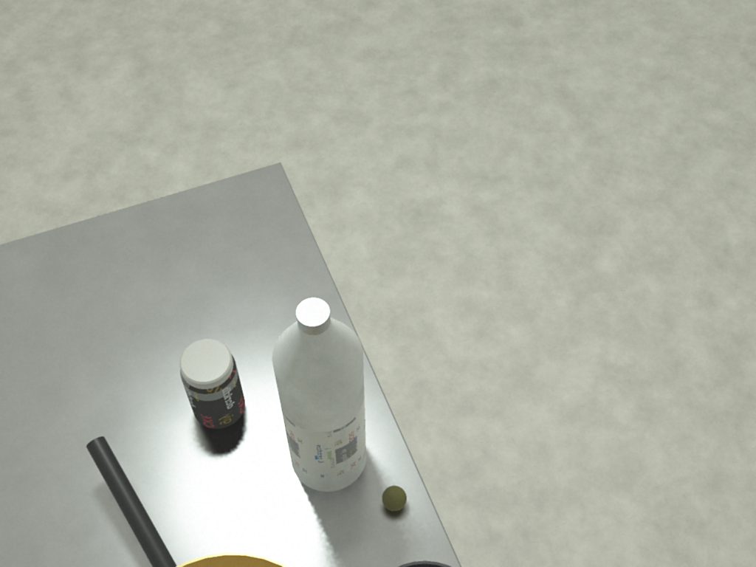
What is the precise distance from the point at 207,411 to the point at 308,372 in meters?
0.251

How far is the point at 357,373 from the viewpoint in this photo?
3.027 ft

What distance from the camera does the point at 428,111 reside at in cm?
237.3

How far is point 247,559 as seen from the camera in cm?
101.8

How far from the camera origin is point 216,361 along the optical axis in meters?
1.068

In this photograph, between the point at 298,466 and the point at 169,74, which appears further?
the point at 169,74

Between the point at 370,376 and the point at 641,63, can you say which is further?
the point at 641,63

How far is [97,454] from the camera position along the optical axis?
105.1 centimetres

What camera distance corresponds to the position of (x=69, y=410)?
1.160m

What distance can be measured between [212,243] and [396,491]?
1.434 feet

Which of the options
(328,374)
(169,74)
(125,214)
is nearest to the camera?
(328,374)

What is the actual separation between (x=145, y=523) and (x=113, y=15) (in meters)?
1.882

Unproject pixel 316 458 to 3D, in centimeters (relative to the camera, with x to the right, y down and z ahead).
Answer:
(-6.5, 18.6, 102.9)

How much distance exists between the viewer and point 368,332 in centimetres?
201.7

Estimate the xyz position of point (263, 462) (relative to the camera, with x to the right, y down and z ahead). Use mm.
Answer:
(-132, 207, 1122)

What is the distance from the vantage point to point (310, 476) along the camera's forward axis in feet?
3.527

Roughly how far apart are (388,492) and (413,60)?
1613 mm
